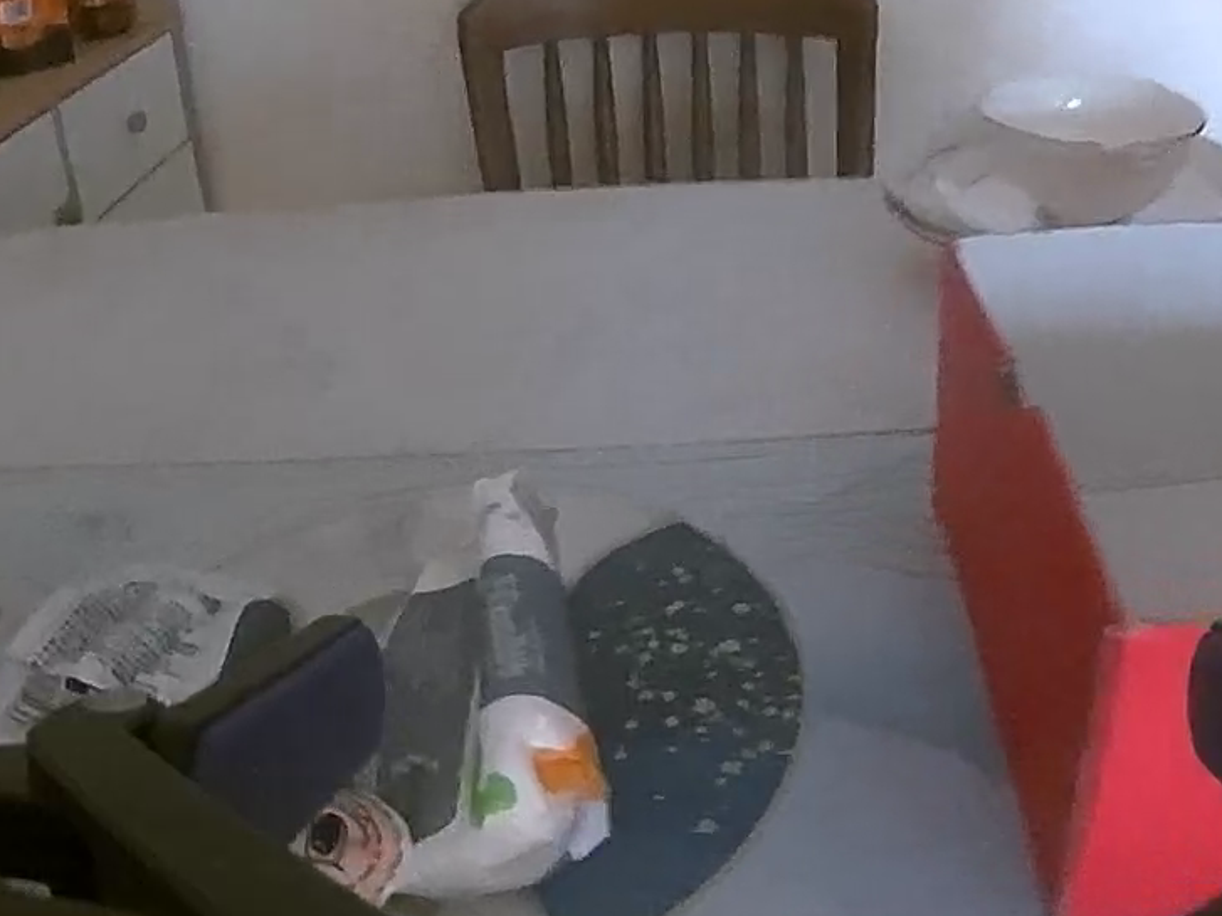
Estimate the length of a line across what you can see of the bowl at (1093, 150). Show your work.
True size: about 9.0 cm
Edges: (1002, 152), (1189, 152)
Size in pixels = 1189 - 1002 = 187 px
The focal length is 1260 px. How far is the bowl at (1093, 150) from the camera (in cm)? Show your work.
Depth = focal length * true size / size in pixels = 1260 * 9.0 / 187 = 60.6 cm
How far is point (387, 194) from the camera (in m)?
1.430
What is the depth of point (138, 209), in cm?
122.1
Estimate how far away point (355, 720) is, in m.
0.112
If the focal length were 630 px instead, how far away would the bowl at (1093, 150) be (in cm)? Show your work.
Depth = focal length * true size / size in pixels = 630 * 9.0 / 187 = 30.3 cm
